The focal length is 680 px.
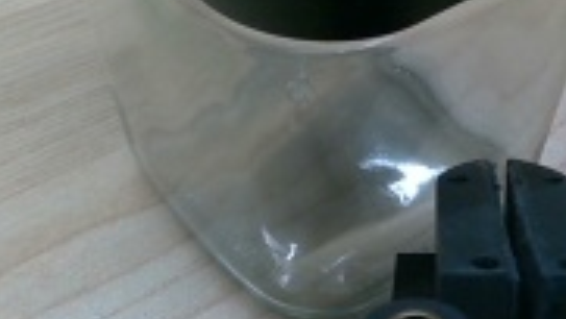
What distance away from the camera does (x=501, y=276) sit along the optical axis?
7.7 cm

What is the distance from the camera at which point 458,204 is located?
3.95 inches

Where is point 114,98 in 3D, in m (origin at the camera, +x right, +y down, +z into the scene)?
(-0.054, -0.020, 0.243)

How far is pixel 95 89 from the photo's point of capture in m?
0.244

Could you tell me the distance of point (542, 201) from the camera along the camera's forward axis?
3.74 inches

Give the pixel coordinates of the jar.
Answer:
[317, 136]

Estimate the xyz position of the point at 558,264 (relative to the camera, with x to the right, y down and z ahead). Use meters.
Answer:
(0.033, 0.013, 0.076)

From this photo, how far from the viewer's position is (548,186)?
105mm

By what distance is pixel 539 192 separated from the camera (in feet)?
0.331

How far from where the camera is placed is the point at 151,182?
21.7cm

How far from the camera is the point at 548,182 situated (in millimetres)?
107
